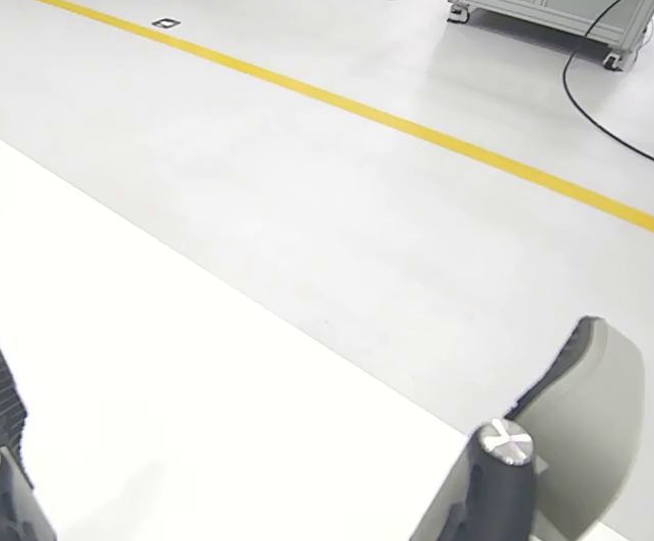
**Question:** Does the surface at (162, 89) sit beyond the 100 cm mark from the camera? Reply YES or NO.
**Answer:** YES.

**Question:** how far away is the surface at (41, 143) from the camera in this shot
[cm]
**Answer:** Depth: 149.4 cm.

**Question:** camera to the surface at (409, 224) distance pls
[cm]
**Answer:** Approximately 153.7 cm.

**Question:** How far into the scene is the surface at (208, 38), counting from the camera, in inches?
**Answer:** The depth is 87.2 in.

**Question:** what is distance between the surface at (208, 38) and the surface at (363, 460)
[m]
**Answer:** My estimate is 2.286 m.

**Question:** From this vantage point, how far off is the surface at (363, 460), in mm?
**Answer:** The camera is 374 mm from the surface at (363, 460).

